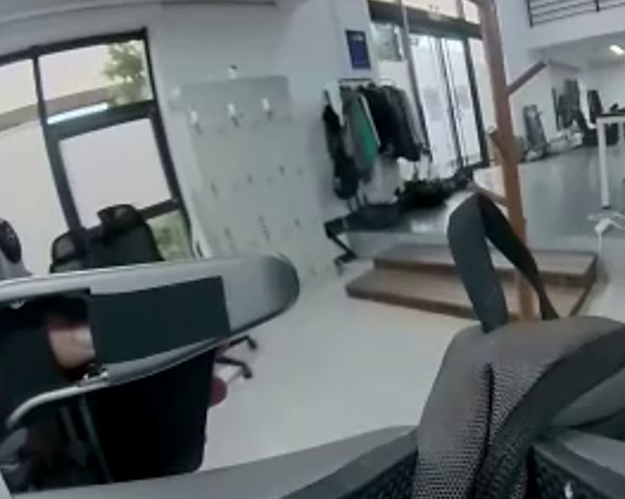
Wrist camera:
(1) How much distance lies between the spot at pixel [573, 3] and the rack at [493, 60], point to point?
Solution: Just about 7.28 m.
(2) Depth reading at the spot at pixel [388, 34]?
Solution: Roughly 4.44 m.
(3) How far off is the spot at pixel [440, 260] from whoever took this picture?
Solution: Depth: 2.42 m.
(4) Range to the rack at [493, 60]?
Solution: It's about 0.53 m away.
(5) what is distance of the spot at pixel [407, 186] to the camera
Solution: 4.17 m or so.
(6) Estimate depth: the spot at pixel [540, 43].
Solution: About 5.46 m from the camera.
